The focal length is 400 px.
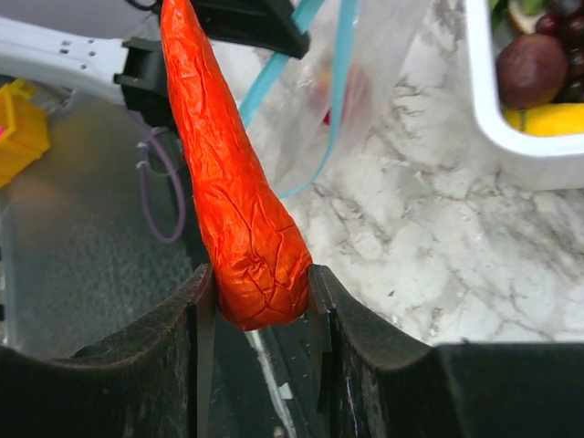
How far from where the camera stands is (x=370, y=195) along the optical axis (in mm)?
451

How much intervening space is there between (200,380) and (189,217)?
46.4 centimetres

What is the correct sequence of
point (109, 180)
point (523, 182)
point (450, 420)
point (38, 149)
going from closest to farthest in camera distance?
point (450, 420) → point (523, 182) → point (109, 180) → point (38, 149)

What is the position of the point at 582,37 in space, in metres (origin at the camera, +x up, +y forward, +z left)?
(0.153, 0.336, -0.245)

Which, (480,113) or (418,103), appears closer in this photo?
(480,113)

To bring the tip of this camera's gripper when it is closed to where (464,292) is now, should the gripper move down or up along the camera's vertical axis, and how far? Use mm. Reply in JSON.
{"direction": "down", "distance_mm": 52}

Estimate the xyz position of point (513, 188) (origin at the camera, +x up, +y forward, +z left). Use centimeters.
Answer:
(3.0, 39.2, -21.8)

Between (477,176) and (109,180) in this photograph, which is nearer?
(477,176)

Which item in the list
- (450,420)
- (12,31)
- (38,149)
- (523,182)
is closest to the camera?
(450,420)

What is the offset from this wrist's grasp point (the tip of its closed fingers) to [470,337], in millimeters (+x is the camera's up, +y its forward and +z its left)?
(-92, 223, -177)

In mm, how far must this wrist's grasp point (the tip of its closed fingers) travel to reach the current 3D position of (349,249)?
305

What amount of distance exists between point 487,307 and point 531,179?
0.403ft

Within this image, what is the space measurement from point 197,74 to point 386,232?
12.60 inches

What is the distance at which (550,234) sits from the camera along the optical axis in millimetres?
368

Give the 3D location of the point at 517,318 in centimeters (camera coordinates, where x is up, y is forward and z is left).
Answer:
(-9.1, 36.0, -20.5)

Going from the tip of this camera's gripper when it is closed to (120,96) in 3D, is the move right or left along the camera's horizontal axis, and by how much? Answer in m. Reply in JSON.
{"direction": "left", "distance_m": 0.196}

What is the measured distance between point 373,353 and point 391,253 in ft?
1.207

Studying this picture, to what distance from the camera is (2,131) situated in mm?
700

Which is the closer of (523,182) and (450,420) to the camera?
(450,420)

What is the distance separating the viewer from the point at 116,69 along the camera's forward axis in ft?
1.476

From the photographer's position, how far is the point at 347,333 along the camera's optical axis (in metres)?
0.081

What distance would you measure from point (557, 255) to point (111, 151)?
63.5 cm

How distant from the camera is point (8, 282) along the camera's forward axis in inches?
26.67

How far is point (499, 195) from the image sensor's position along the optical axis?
0.395 metres

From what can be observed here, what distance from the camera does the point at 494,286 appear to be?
375 millimetres

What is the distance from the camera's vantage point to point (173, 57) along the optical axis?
0.512 ft

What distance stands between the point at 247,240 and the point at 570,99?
36.0cm
